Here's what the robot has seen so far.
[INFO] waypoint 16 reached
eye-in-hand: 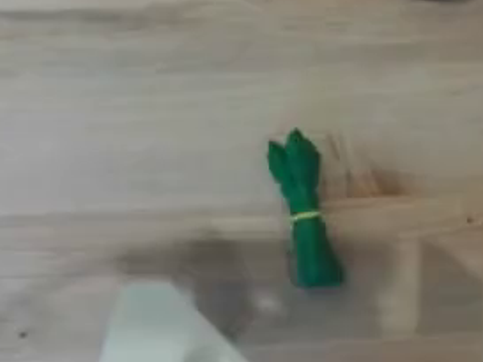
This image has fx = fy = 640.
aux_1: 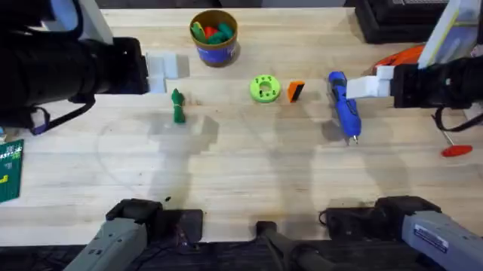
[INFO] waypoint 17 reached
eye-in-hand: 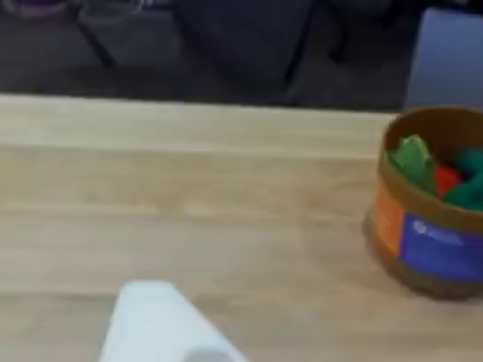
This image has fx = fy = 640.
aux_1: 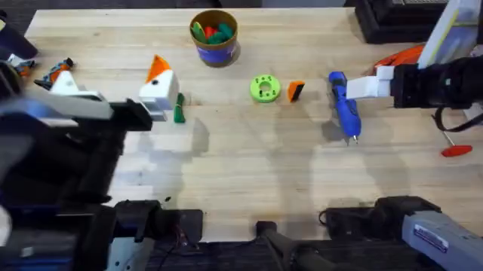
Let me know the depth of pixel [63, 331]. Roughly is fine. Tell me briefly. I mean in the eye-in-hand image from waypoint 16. Looking through the camera, pixel [63, 331] is about 41 centimeters away.
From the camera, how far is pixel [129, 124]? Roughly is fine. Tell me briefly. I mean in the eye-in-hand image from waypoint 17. The scene depth at pixel [129, 124] is 67 centimeters.
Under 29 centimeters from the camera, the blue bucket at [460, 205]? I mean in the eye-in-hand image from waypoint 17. No
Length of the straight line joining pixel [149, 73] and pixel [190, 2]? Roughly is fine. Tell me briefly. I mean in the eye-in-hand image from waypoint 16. The distance separating pixel [149, 73] and pixel [190, 2] is roughly 6 centimeters.
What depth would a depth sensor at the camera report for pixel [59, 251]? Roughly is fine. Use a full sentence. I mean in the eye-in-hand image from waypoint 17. Relative to the camera, pixel [59, 251] sits at a depth of 52 centimeters.
